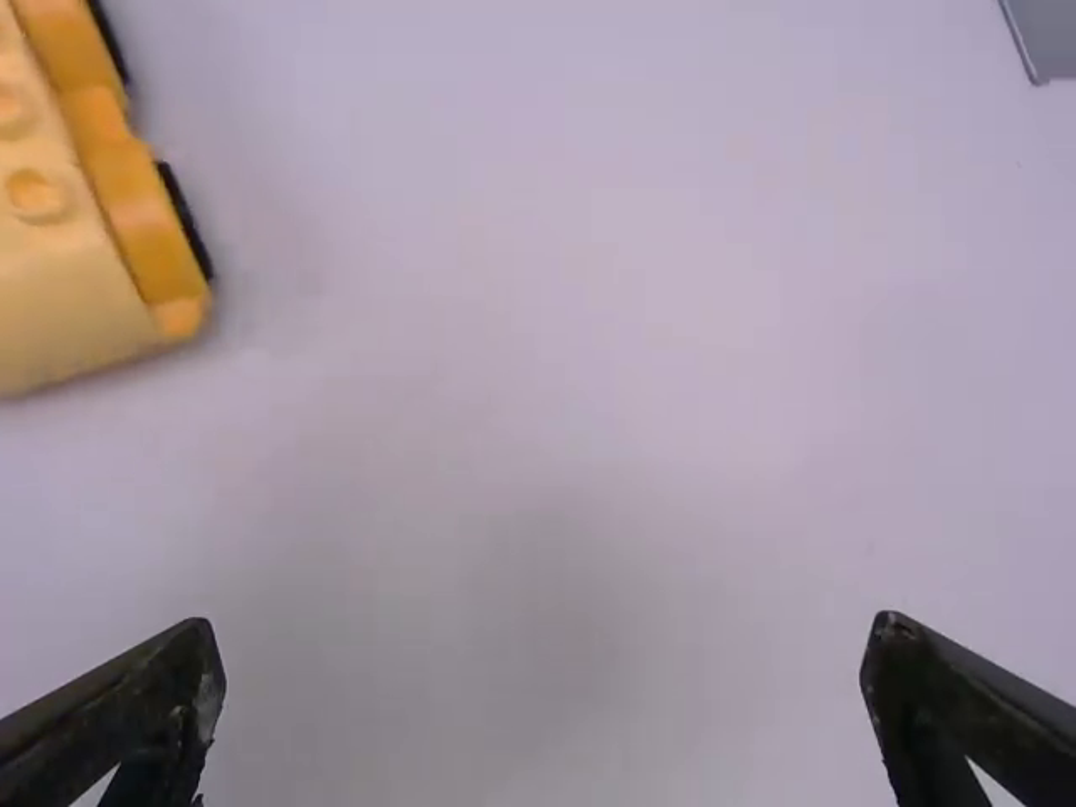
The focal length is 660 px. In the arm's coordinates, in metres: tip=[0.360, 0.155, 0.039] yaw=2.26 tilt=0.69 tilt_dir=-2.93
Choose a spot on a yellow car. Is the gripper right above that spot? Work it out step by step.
Yellow car: pixel (83, 219)
Spot straight below the gripper: (438, 594)
Error right in the picture ≈ -0.073 m
Error up in the picture ≈ 0.072 m
Picture right, in the arm's axes = (cos(yaw), sin(yaw)) = (cos(2.26), sin(2.26)) = (-0.636, 0.772)
Picture up, in the arm's axes = (-sin(yaw), cos(yaw)) = (-0.772, -0.636)
Move = error right * picture right + error up * picture up = -0.073 * (-0.636, 0.772) + 0.072 * (-0.772, -0.636) = (-0.009, -0.102) m
New position = tip + move = (0.360, 0.155) + (-0.009, -0.102) = (0.351, 0.053) m
Length of the move = sqrt((-0.009)^2 + (-0.102)^2) = 0.102 m
Lined up (within 0.02 m)? 0.102 >= 0.02, so no
